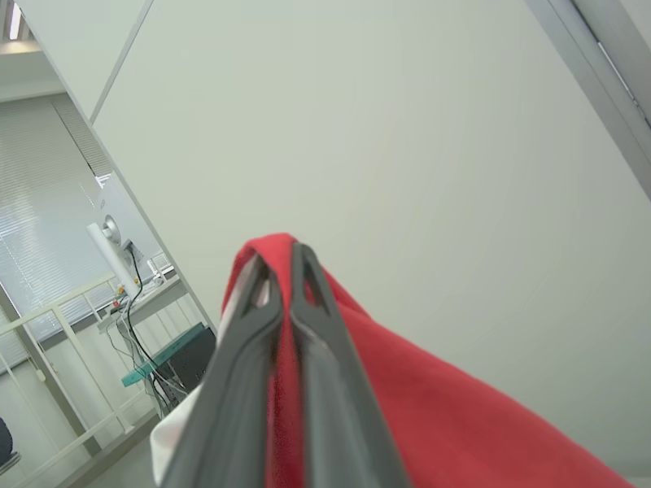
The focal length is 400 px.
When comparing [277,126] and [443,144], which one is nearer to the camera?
[443,144]

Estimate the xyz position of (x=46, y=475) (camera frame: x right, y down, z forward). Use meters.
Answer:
(-1.703, 1.423, 2.281)

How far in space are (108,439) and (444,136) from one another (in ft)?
9.596

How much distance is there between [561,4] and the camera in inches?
18.57

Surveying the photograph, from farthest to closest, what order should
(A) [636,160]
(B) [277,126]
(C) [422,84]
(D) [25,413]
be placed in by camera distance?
(D) [25,413] > (B) [277,126] > (C) [422,84] > (A) [636,160]

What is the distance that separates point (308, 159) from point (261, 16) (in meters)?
0.261

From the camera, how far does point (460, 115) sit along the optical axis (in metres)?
0.573

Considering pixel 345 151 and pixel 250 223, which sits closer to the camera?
pixel 345 151

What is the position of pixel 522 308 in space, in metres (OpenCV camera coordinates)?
(0.291, 0.095, 0.621)

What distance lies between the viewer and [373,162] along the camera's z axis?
0.671 metres

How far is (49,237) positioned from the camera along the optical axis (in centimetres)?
255.0

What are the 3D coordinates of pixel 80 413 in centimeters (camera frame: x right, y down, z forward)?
(-161.8, 112.1, 249.7)

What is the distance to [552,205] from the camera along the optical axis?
55.0 cm

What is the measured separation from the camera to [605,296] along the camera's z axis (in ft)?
1.817

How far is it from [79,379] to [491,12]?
119.39 inches

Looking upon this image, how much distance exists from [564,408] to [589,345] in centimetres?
12.2

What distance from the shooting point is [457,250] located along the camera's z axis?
2.118ft

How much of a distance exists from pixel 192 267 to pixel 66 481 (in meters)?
2.152

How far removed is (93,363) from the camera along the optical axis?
104.08 inches

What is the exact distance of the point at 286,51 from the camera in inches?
26.90

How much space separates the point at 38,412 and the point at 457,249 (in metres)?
2.875

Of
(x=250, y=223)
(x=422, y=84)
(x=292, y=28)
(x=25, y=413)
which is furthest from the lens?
(x=25, y=413)

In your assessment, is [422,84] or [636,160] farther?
[422,84]
